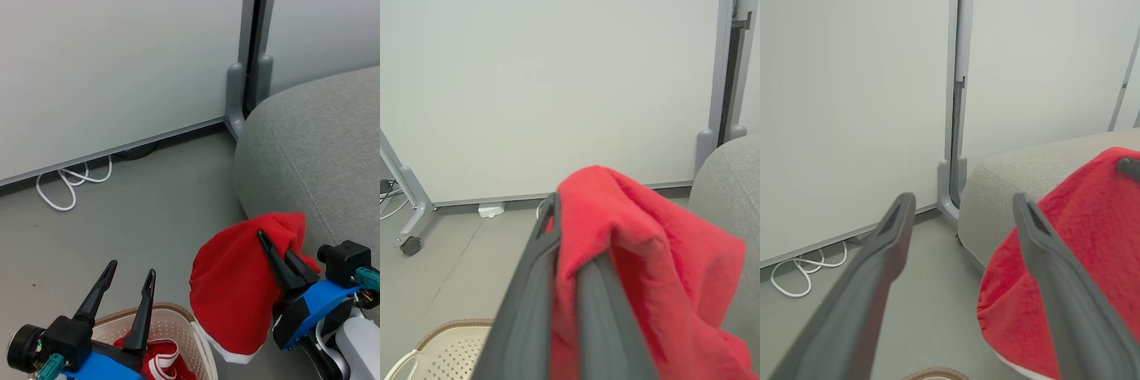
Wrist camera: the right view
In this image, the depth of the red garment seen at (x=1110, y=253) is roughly 17.0 centimetres.
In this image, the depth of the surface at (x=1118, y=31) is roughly 107.7 centimetres.
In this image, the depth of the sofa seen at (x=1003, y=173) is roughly 55.9 centimetres.
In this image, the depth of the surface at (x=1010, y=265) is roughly 24.6 centimetres.
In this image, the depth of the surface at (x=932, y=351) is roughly 56.5 centimetres.
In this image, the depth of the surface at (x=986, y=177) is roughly 58.9 centimetres.
